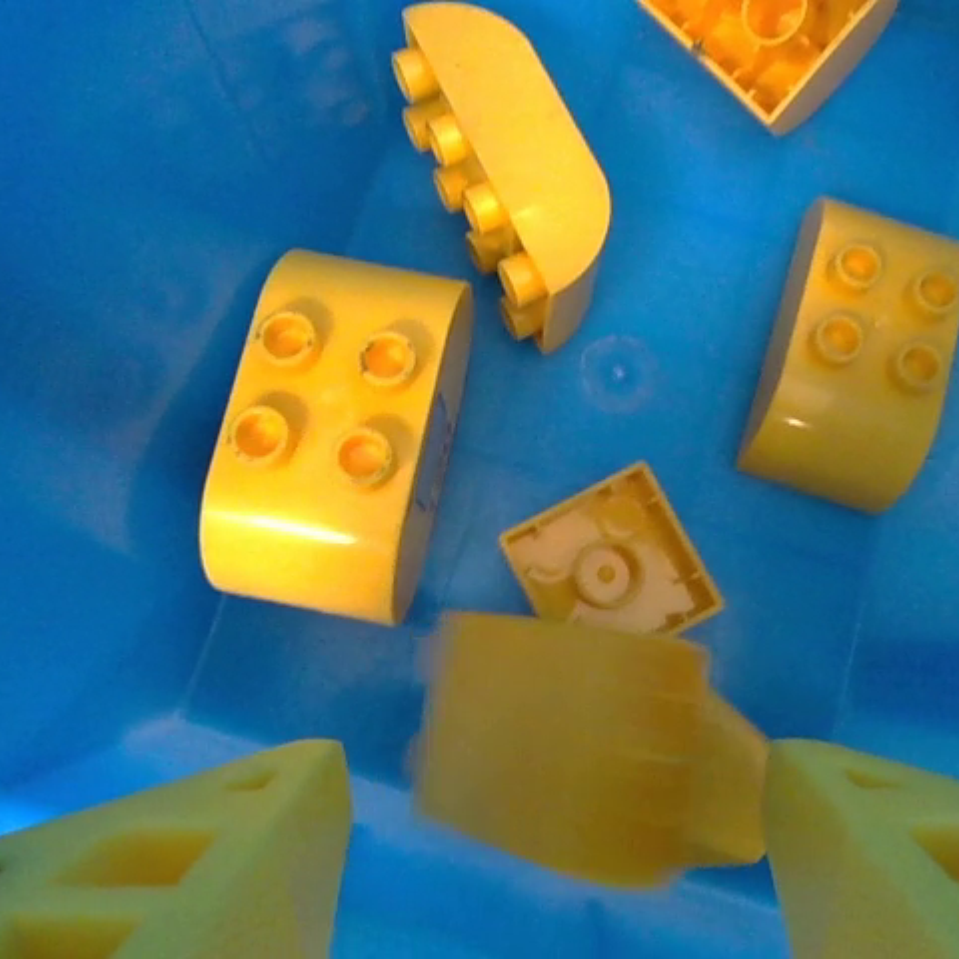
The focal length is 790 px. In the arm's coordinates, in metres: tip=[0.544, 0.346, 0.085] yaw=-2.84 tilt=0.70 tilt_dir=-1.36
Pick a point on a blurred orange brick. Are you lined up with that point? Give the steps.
Blurred orange brick: at (580, 750)
Where the gripper would land if it went straight down: (553, 773)
Gap right in the image ≈ 0.004 m
Gap up in the image ≈ 0.003 m
Image right, in the arm's axes = (cos(yaw), sin(yaw)) = (cos(-2.84), sin(-2.84)) = (-0.955, -0.297)
Image up, in the arm's axes = (-sin(yaw), cos(yaw)) = (0.297, -0.955)
Move = gap right × image right + gap up × image up = 0.004 × (-0.955, -0.297) + 0.003 × (0.297, -0.955) = (-0.003, -0.004) m
Target = tip + move = (0.544, 0.346) + (-0.003, -0.004) = (0.541, 0.342) m
Length of the move = √((-0.003)² + (-0.004)²) = 0.005 m
Lined up (within 0.02 m)? 0.005 < 0.02, so yes
